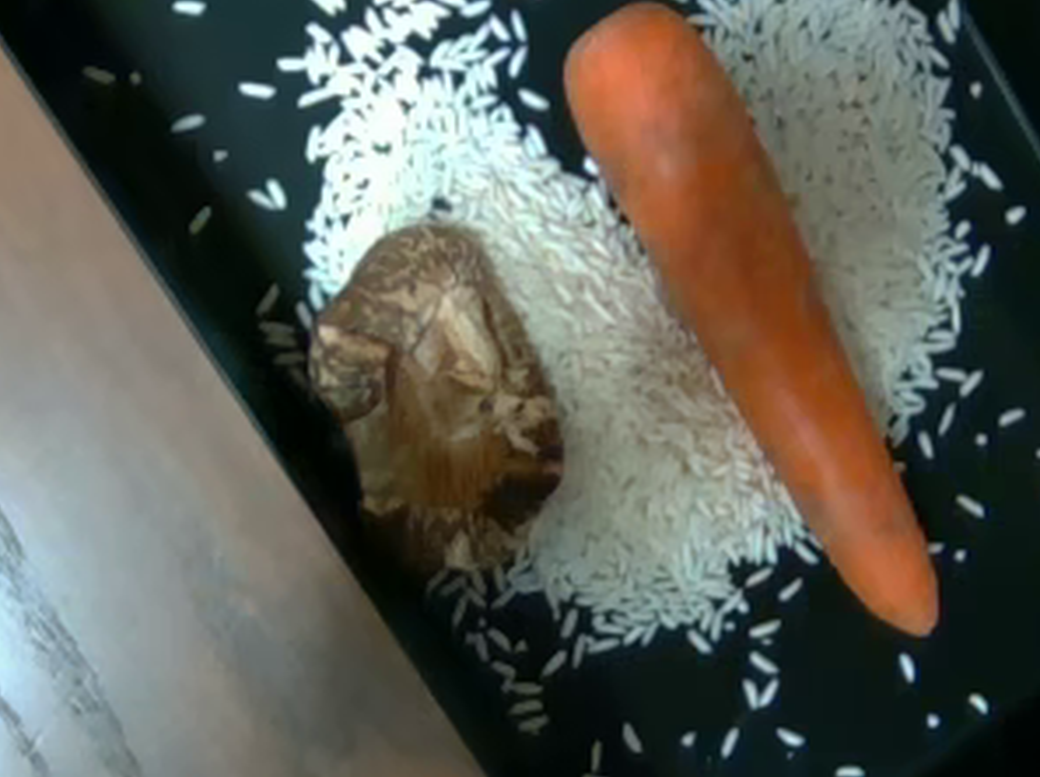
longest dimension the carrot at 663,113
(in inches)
I make the carrot at 663,113 about 5.3 in.

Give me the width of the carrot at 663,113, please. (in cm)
Best guess: 2.4 cm.

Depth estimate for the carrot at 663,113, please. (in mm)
Maybe 208 mm.

